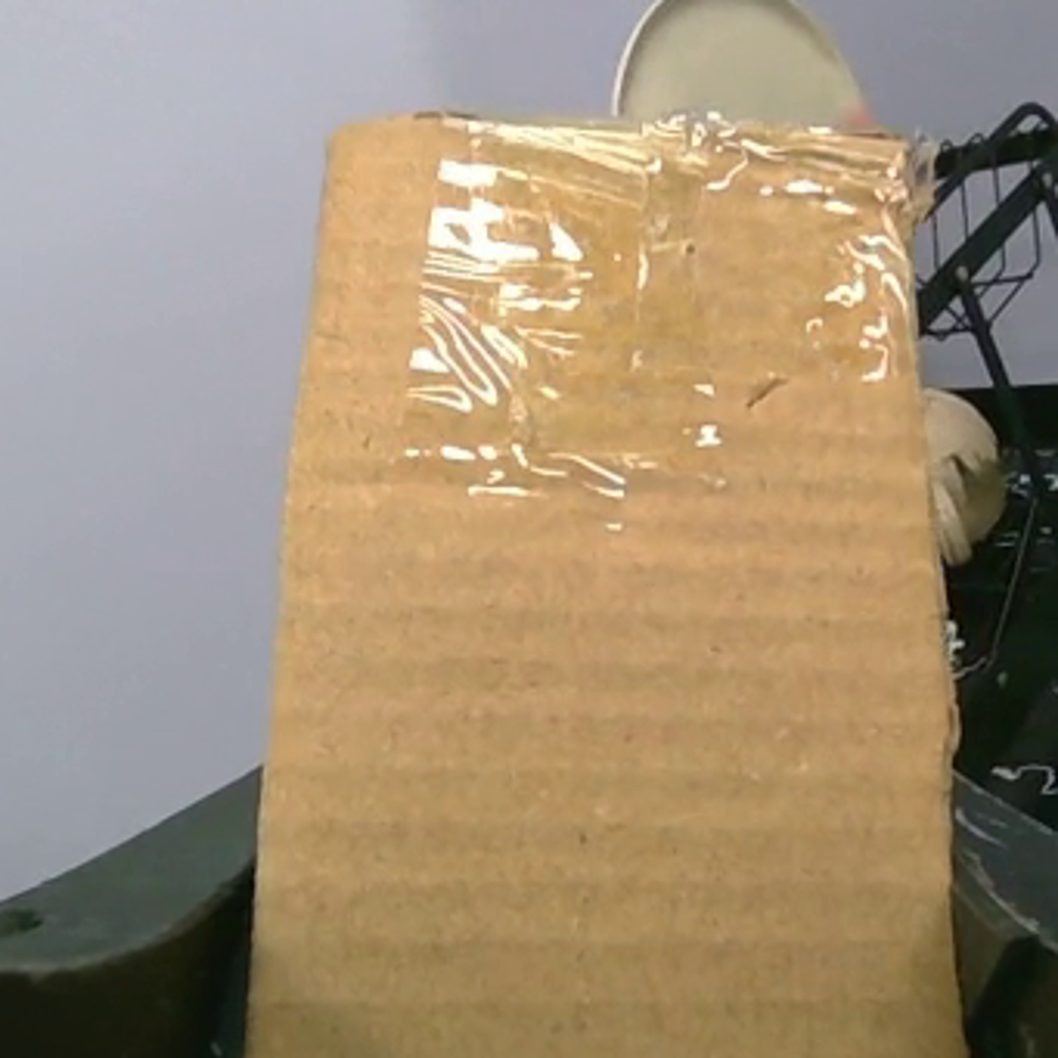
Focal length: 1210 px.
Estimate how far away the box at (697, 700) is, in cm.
8.8
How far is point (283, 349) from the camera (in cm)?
70.5
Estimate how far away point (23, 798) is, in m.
0.63
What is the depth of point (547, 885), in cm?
8.3
